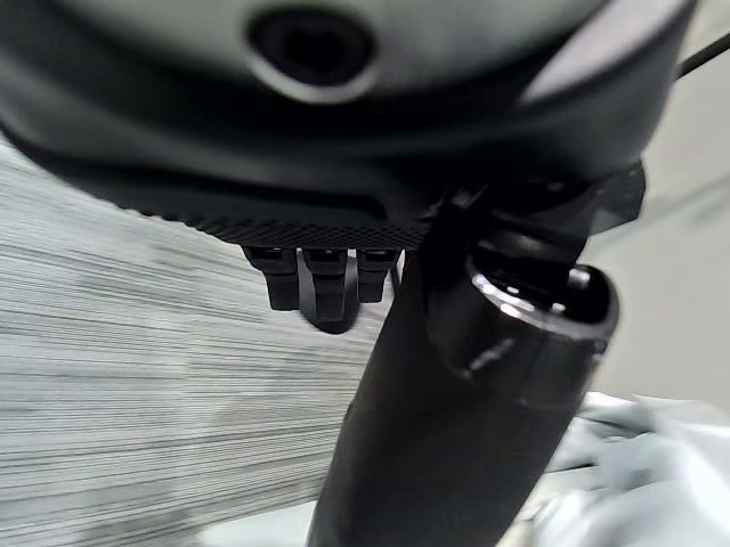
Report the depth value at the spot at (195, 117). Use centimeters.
The camera is 4.9 cm from the spot at (195, 117).
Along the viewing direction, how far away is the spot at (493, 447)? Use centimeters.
Close to 6.3 cm.
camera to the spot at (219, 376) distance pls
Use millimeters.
Approximately 570 mm.
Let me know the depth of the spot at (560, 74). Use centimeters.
4.5 cm from the camera.
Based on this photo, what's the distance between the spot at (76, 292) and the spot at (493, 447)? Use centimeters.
Best guess: 62.9 cm.
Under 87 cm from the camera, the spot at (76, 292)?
Yes.
